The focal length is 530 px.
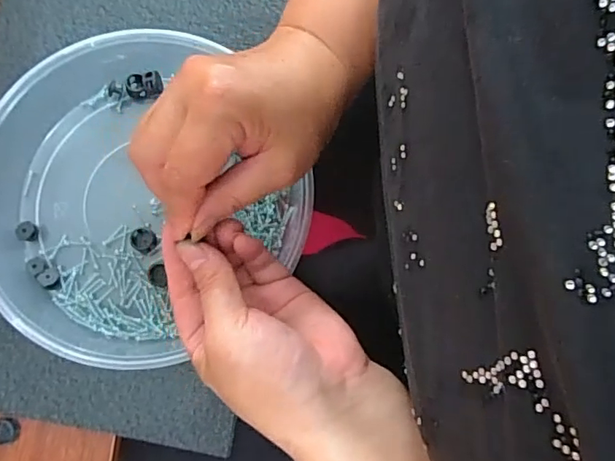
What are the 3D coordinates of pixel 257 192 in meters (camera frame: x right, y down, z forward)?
(-0.025, -0.019, 0.261)

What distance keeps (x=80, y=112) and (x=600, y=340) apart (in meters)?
0.39

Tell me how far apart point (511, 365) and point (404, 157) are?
81 millimetres

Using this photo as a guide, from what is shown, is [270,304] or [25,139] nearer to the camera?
[270,304]

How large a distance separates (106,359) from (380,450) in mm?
186

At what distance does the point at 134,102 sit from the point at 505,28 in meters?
0.32

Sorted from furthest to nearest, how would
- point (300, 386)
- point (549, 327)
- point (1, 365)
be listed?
1. point (1, 365)
2. point (300, 386)
3. point (549, 327)

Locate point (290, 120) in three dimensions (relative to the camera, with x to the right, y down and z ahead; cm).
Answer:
(-0.8, -5.1, 24.5)

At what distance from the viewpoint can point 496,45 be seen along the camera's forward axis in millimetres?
149

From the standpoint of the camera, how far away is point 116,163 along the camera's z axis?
1.290ft

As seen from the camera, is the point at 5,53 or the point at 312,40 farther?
the point at 5,53

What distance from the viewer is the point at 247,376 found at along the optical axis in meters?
0.24

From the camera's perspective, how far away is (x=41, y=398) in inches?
14.34

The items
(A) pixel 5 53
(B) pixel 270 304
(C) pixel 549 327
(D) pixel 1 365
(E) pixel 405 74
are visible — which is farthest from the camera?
(A) pixel 5 53

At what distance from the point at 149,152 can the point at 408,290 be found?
5.46 inches

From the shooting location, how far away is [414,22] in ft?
0.60

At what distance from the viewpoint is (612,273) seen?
0.13 metres

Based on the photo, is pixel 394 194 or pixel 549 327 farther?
pixel 394 194

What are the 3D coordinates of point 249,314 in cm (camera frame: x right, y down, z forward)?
(-2.8, 4.1, 25.6)

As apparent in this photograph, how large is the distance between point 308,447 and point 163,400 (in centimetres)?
15.6

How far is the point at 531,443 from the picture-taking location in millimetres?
143

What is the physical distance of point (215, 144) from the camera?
0.23 m

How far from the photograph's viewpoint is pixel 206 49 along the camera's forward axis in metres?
0.37
